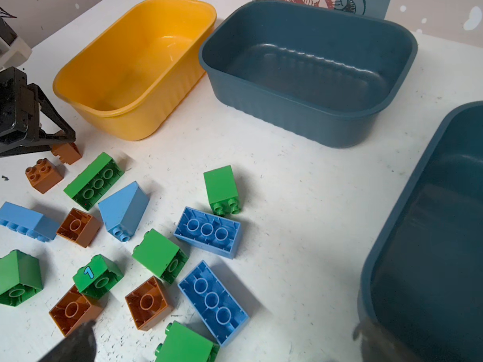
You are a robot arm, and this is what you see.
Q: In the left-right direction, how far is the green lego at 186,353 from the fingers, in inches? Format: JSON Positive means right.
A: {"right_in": -1.3}
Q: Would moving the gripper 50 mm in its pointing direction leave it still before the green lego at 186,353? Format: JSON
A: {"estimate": true}
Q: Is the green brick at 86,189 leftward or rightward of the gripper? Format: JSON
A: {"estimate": "left"}
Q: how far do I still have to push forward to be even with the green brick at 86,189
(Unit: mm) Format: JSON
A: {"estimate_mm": 223}
